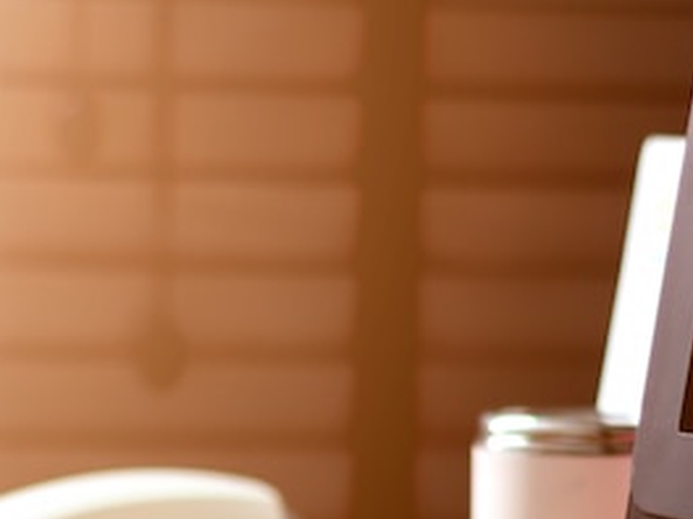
Tell me the distance from the viewpoint to the metal jar lid. About 1.55 m
What is the depth value of point (266, 239)? About 2.00 m
how far apart the metal jar lid at pixel (555, 431) and point (90, 64) About 0.53 m
